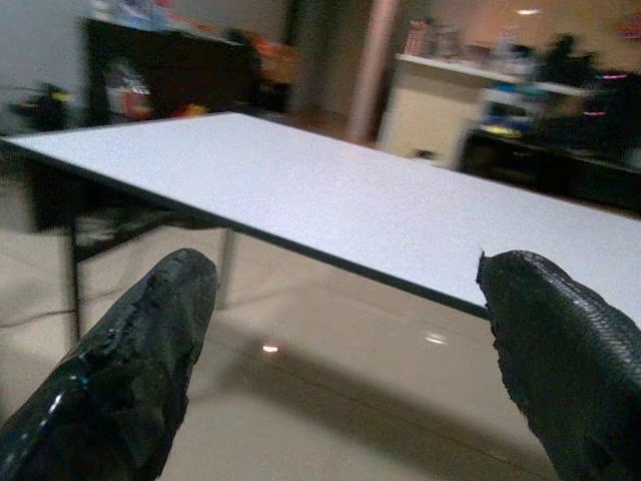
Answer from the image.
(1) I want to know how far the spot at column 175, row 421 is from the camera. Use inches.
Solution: Depth: 2.9 inches.
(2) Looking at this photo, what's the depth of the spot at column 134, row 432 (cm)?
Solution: Approximately 6.3 centimeters.
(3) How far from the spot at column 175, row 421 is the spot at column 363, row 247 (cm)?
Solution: Looks like 43.4 centimeters.
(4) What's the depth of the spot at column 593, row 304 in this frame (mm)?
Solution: Roughly 71 millimeters from the viewpoint.
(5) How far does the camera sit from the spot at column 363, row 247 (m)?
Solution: Its depth is about 0.500 meters.
